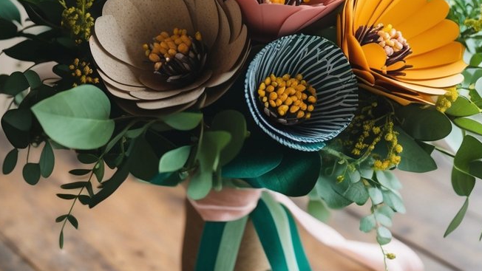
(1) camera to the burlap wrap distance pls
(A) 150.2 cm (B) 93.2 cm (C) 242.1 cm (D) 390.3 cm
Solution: (B)
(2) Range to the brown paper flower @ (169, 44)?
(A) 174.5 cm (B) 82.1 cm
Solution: (B)
